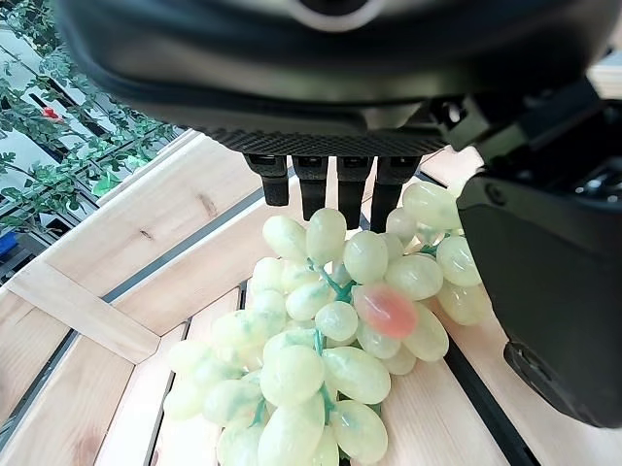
Depth of the point at column 558, row 312 from the viewer? I need it in cm.
Answer: 5.8
From the camera, how far is the point at column 138, row 222? I need it in cm.
Answer: 26.7
Report the depth value at the point at column 191, row 54. I need it in cm.
Answer: 4.4
